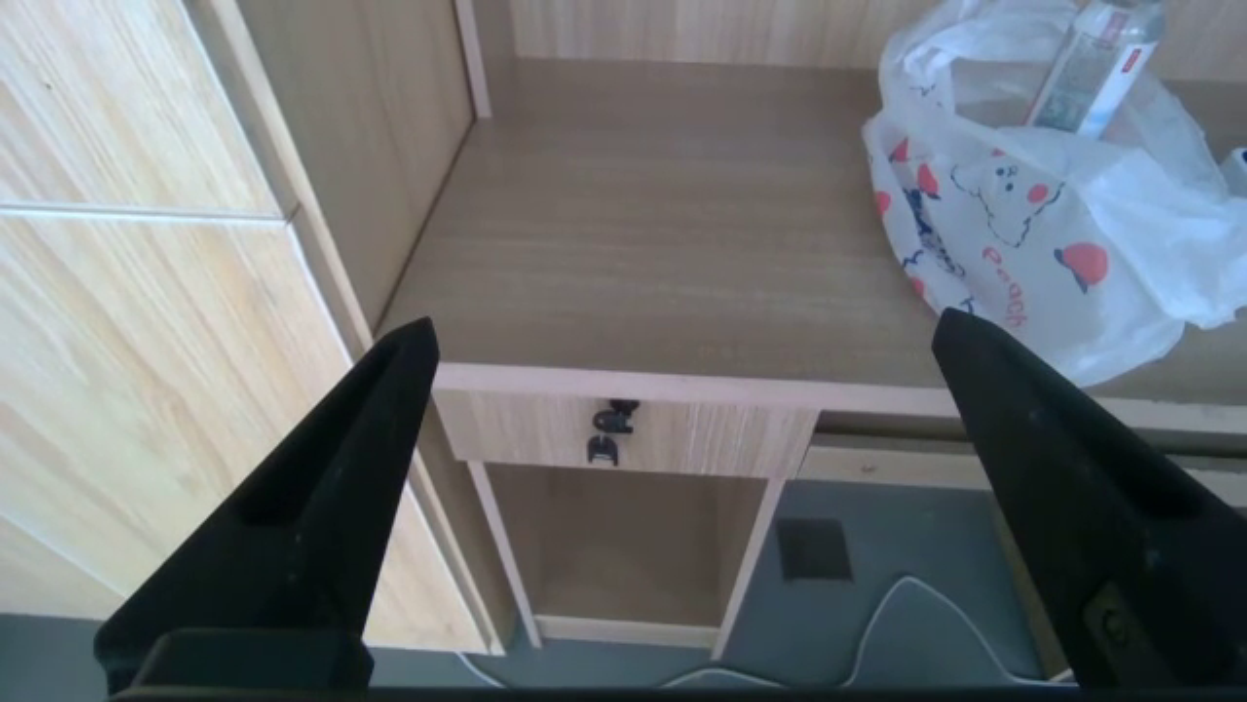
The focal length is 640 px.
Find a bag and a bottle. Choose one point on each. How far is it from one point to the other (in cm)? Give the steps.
Bag: at (1072, 234), depth ≈ 36.0 cm
Bottle: at (1115, 36), depth ≈ 43.1 cm
Difference in the image plane ≈ 17.0 cm
Depth difference = 43.1 - 36.0 = 7.1 cm
Straight-line distance = sqrt(difference in the image plane^2 + depth difference^2) = sqrt(17.0^2 + 7.1^2) = 18.4 cm
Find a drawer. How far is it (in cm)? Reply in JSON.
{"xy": [509, 428], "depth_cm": 49.4}
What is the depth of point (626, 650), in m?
0.951
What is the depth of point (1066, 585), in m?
0.088
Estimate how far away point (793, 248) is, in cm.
50.7
